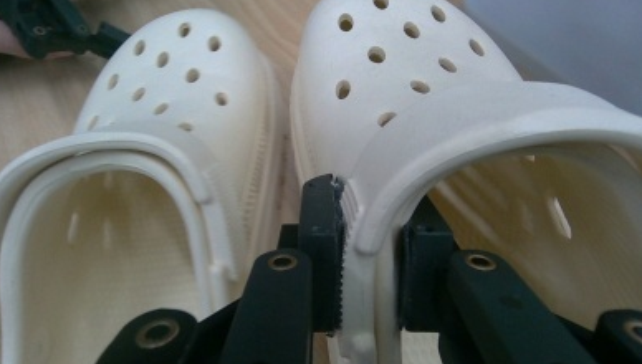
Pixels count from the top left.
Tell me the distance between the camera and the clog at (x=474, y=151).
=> ~2.8in
